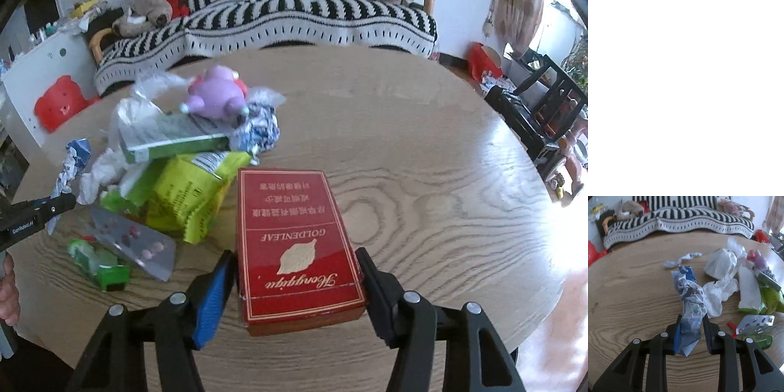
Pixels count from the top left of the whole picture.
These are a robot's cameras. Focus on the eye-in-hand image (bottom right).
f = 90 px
Quick one: the spot at pixel [723, 272] nearer the lens than the spot at pixel [686, 227]? (yes/no)

Yes.

Work out whether the crumpled blue-white wrapper near [691, 316] or the spot at pixel [752, 283] is the more distant one.

The spot at pixel [752, 283].

Estimate the real-world distance between the spot at pixel [685, 358] and the crumpled blue-white wrapper near [691, 316].

8.1cm.

depth of the spot at pixel [624, 346]

12.3cm.

Which is nearest the camera out of the spot at pixel [714, 371] and the spot at pixel [655, 313]?

The spot at pixel [714, 371].

How far is the spot at pixel [723, 272] located from the spot at pixel [686, 227]?

75.7cm.

Please tell me the depth of the spot at pixel [685, 358] as seen from the camera.

11.9cm.

